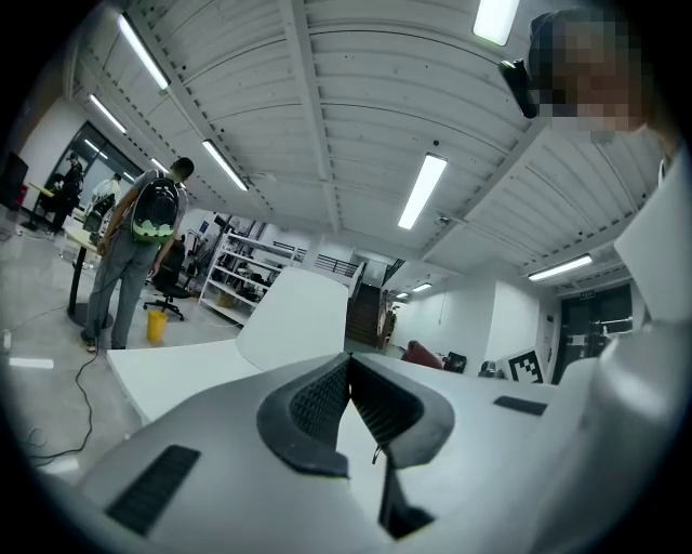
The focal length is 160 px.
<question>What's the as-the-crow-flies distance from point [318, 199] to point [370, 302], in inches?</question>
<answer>approx. 119.2 inches</answer>
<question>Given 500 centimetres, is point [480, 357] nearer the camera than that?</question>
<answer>yes</answer>
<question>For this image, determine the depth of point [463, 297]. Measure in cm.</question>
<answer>approx. 291.7 centimetres</answer>
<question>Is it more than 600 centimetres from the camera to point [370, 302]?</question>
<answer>no</answer>
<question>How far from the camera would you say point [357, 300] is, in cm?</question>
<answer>approx. 462.2 centimetres</answer>
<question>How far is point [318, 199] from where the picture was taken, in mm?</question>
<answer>approx. 2812 millimetres</answer>
